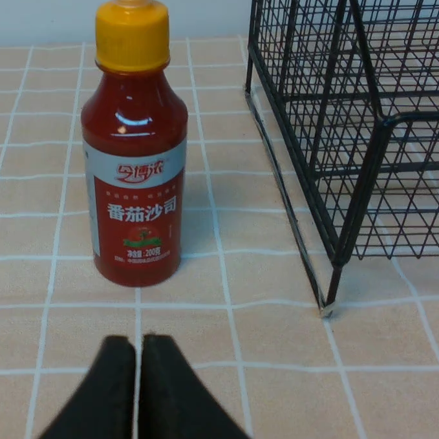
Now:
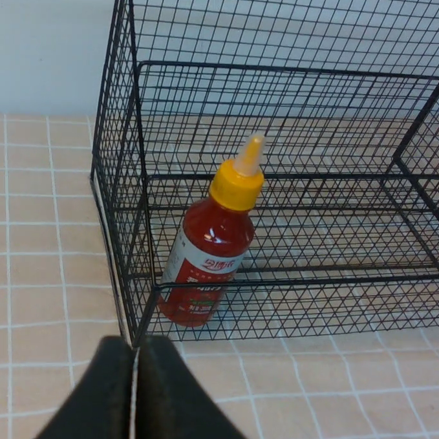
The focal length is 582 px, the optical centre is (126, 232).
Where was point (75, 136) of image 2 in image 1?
[223, 55]
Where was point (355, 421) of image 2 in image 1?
out of view
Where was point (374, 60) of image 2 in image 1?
out of view
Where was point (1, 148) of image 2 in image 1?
hidden
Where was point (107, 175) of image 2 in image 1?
[270, 68]
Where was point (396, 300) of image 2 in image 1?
out of view
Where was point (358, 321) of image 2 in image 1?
out of view
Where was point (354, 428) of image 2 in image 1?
out of view
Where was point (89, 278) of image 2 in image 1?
[250, 200]
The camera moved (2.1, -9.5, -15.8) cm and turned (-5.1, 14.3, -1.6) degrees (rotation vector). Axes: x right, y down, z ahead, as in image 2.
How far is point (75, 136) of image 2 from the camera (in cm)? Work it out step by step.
Match in image 1: (223, 55)
Lens distortion: small
Without the rotation = (223, 55) rotated by (5.1, -14.3, 1.6) degrees = (83, 0)
Parallax in y = 0 - 136 = -136 px
Pixels from centre = 0 - 232 = -232 px
Depth = (focal length * move down - pixels from centre * move ahead) / parallax = (582 * (-9.5) - (-232) * (-15.8)) / (-136) = (-5529 - 3665.6) / (-136) = -9194.6 / (-136) = 67.6 cm
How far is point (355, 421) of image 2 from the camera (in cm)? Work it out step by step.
Match in image 1: out of view, so can't triangulate
Depth by eye: about 47.7 cm
